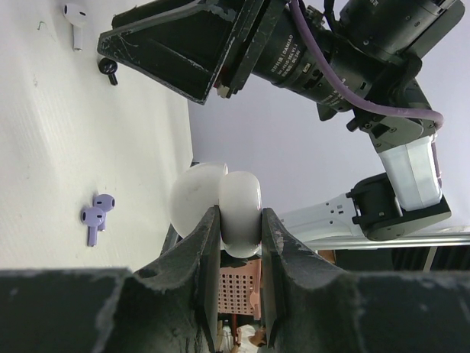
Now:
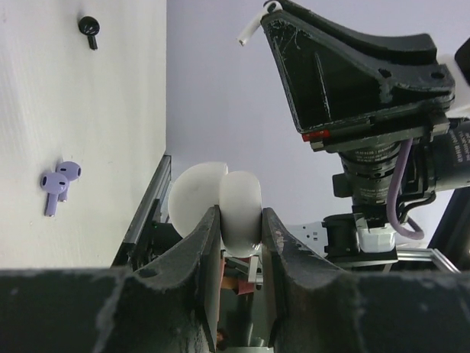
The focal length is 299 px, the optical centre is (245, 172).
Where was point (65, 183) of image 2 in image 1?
[102, 216]
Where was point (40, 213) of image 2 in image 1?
[83, 245]
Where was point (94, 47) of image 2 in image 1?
[115, 83]
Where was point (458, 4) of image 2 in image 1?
out of view
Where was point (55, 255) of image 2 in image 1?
hidden
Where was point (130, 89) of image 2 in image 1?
[152, 110]
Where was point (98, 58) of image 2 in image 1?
[119, 91]
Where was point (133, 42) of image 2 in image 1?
hidden
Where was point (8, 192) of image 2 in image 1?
[54, 232]
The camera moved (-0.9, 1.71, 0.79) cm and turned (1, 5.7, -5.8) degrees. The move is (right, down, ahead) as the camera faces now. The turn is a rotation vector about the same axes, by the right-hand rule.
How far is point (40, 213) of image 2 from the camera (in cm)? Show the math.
Match in image 1: (83, 245)
Lens distortion: small
Corrected for the turn = (83, 245) rotated by (-1, -5.7, 5.8) degrees = (34, 236)
Shift in y = 236 - 213 = 23 px
Pixels from centre = 236 - 172 = 64 px
Depth = (focal length * move down - pixels from centre * move ahead) / shift = (299 * 1.71 - 64 * 0.79) / 23 = (511.29 - 50.56) / 23 = 460.73 / 23 = 20.0 cm
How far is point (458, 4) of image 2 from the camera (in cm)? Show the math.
Match in image 1: out of view, so can't triangulate
Estimated depth: about 71.0 cm
